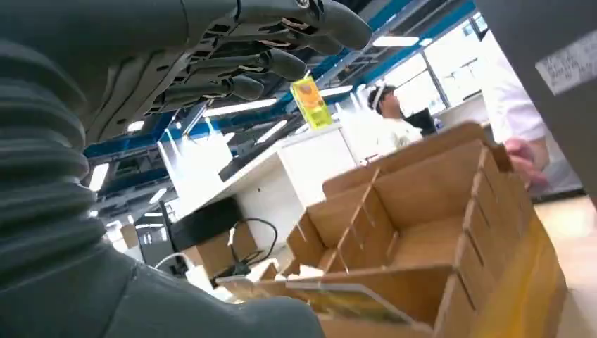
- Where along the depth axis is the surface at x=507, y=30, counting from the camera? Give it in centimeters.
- The camera is 23.2 cm from the surface at x=507, y=30.
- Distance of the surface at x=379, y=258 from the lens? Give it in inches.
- The depth is 10.5 in.
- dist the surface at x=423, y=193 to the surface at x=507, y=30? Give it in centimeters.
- 14.2 cm
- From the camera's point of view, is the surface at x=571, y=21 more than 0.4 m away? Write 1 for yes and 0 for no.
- 0
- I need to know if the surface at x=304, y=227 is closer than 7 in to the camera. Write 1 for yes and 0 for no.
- 0
